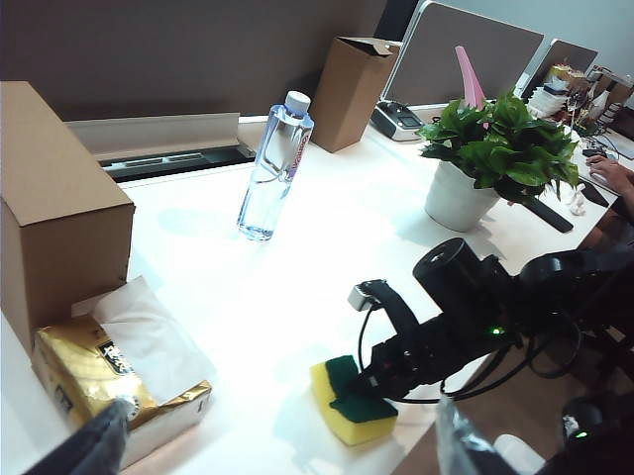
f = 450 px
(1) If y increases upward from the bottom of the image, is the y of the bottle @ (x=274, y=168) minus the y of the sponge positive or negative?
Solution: positive
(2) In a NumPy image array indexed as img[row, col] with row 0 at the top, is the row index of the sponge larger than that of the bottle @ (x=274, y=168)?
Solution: yes
